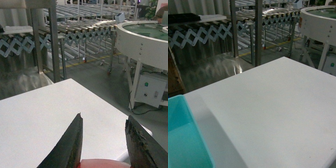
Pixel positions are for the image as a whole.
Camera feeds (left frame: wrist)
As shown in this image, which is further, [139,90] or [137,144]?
[139,90]

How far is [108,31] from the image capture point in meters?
2.281

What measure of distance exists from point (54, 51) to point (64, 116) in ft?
2.114

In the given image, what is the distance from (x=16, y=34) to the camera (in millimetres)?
1652

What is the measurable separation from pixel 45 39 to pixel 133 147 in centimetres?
177.4

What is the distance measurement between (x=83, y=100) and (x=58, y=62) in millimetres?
570

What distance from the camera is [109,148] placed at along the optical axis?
439mm

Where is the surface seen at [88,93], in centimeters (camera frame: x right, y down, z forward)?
(2.2, 4.5, 70.3)

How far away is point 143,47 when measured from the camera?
4.658 ft

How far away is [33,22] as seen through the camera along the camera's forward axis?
130.1 cm

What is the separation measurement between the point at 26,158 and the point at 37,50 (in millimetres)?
1145

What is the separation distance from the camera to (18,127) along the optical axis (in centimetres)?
52.4

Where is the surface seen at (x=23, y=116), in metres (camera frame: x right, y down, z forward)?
(-0.222, 0.119, 0.572)

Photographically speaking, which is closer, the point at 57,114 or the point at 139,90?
the point at 57,114

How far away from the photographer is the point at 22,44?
1.583 metres

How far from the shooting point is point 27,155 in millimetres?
427

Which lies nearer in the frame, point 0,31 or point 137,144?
point 137,144
